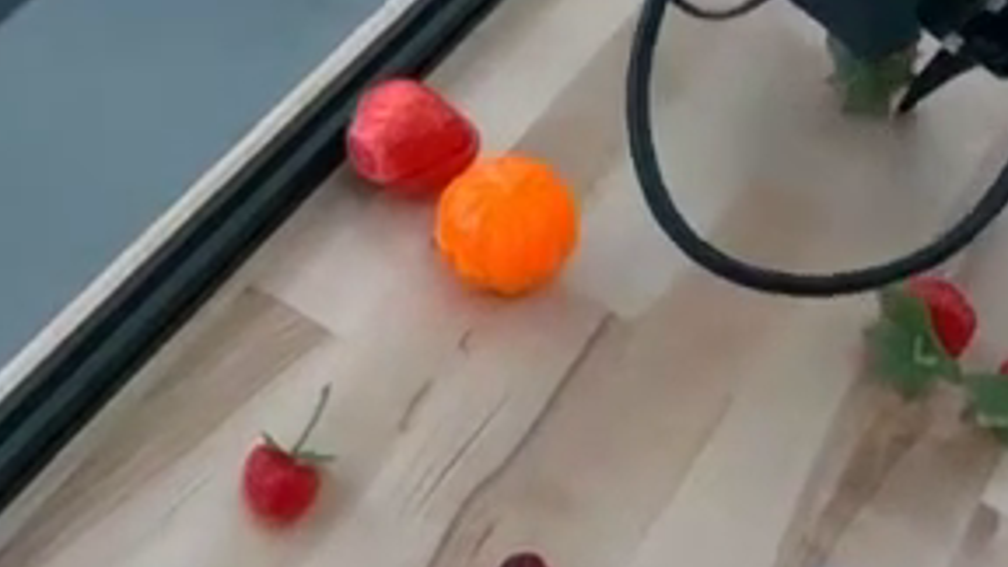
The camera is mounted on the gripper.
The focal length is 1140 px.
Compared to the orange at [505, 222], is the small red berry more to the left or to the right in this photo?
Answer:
left
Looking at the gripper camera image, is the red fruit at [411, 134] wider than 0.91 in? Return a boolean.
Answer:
true
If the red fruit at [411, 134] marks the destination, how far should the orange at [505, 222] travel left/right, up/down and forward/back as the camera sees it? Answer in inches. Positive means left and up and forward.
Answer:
+1.3, +1.4, +0.7
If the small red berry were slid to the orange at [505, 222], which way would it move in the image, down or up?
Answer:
up
